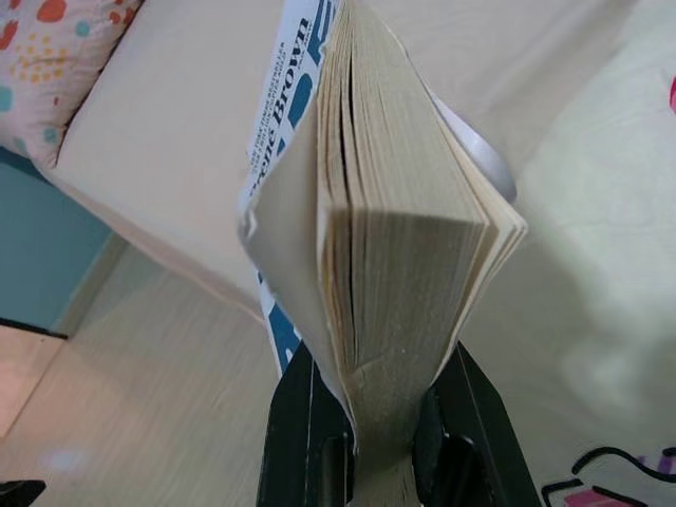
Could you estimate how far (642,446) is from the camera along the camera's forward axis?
0.608 feet

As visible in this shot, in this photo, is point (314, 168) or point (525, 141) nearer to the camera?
point (314, 168)

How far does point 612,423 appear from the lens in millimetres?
194

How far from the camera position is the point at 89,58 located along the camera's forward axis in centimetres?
87.8

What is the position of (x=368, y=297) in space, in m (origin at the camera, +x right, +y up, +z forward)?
(0.004, -0.007, 0.062)

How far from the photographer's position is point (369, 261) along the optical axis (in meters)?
0.062

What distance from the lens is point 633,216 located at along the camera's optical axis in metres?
0.227

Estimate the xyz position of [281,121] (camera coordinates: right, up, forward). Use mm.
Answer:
(-26, 58, 195)

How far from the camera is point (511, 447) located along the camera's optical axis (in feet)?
0.211

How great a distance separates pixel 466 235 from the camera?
0.204 feet

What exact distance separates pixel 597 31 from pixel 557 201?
157mm

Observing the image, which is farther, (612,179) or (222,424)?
(222,424)

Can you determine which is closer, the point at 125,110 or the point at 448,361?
the point at 448,361

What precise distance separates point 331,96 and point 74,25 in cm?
104.1

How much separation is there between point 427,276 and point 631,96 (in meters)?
0.286

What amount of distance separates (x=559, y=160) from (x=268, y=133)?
0.185 metres

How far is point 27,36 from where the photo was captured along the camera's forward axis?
86.3 centimetres

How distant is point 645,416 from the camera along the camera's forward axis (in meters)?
0.189

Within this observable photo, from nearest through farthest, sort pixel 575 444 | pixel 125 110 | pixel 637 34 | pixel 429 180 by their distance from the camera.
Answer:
pixel 429 180
pixel 575 444
pixel 637 34
pixel 125 110

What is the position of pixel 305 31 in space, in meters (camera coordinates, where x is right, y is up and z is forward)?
(-0.014, 0.090, 0.176)

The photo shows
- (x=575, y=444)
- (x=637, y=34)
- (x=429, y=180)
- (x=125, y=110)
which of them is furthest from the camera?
(x=125, y=110)

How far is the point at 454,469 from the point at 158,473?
1.138m
